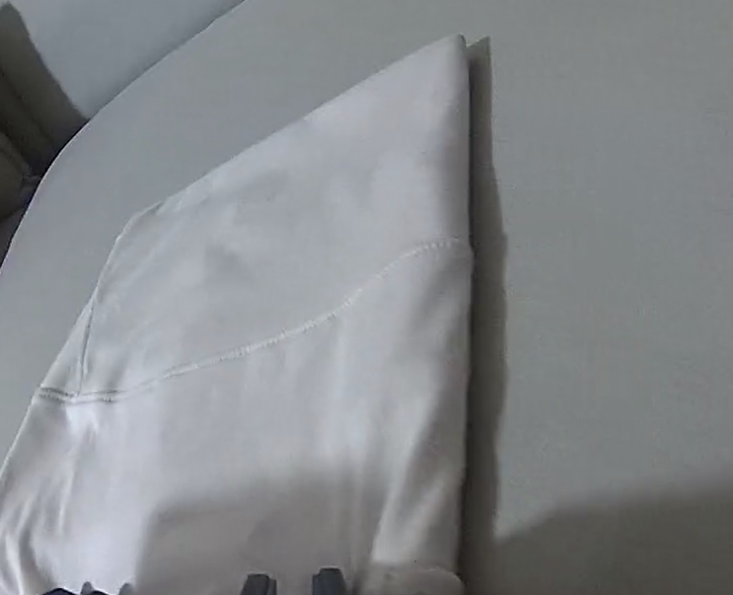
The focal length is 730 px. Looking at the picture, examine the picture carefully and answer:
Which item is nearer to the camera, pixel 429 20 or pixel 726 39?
pixel 726 39

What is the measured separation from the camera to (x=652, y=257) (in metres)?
0.193

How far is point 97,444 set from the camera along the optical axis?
31.0cm

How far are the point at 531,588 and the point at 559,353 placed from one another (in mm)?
65

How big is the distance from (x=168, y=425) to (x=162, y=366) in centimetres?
3.8

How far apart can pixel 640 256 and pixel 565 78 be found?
0.333 ft

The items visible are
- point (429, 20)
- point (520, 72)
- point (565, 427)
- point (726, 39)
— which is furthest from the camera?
point (429, 20)

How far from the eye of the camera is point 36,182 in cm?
84.2

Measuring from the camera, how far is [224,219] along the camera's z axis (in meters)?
0.353

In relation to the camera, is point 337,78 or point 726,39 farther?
point 337,78

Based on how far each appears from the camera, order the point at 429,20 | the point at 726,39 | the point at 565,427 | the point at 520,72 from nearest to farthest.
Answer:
the point at 565,427, the point at 726,39, the point at 520,72, the point at 429,20

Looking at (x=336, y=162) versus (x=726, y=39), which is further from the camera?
(x=336, y=162)

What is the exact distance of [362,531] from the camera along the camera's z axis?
0.182 meters

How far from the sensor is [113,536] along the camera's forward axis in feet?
0.846

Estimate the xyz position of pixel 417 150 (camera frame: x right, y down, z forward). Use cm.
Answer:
(2.0, -5.8, 28.4)

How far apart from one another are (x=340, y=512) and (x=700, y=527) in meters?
0.093

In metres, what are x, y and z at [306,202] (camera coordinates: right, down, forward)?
(-0.025, -0.041, 0.315)

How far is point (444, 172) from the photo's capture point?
0.876ft

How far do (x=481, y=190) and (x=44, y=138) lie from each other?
0.762 metres

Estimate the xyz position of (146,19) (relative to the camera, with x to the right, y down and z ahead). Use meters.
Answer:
(-0.217, -0.294, 0.695)

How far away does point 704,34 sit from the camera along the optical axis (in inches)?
9.09

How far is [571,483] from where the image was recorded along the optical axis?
6.54 inches
